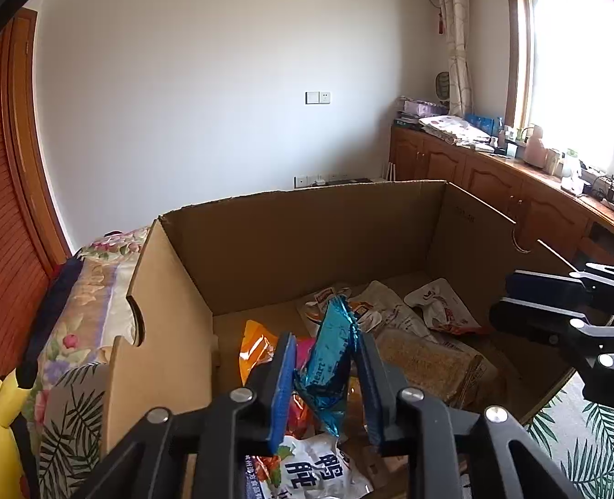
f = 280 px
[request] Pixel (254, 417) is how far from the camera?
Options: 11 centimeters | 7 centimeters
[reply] 7 centimeters
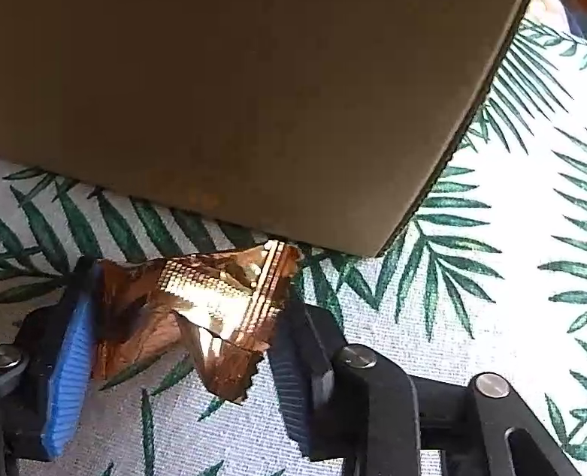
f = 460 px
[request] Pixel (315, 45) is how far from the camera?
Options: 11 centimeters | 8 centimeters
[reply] 8 centimeters
